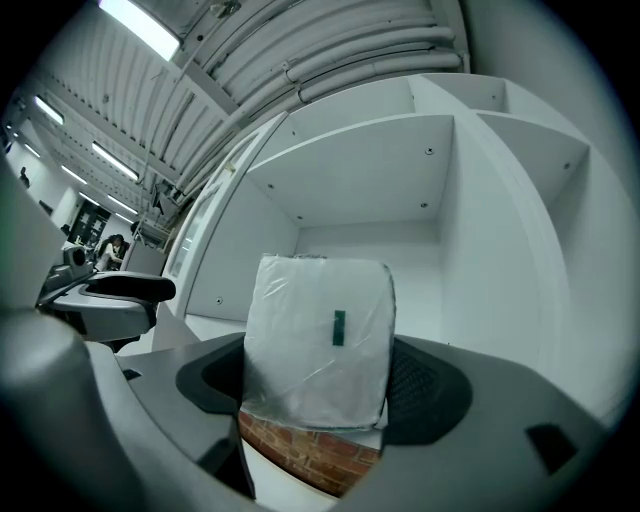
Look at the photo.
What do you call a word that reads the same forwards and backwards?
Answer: A word that reads the same in both directions is called a palindrome.
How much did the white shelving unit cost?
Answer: Can't tell from a photo.
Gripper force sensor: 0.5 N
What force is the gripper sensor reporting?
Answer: The gripper force sensor reads 0.5 N.
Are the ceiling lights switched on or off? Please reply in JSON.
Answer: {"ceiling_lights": "on"}
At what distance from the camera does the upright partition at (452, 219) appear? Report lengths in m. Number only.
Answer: 0.194
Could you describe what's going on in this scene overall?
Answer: A gripper with dark pads is holding a pale, plastic-wrapped rectangular package in front of a white shelving unit. The room has exposed pipes and a ribbed ceiling with long bright lights, and other equipment and people can be seen in the distance on the left.
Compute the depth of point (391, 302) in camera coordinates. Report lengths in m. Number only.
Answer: 0.070
